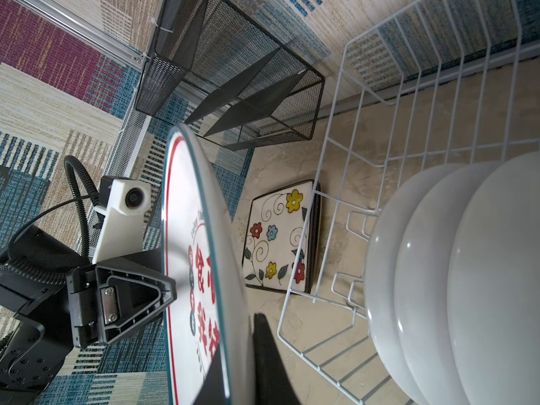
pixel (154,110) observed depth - 51.7 cm
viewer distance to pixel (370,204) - 41.6 cm
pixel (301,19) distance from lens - 39.4 cm
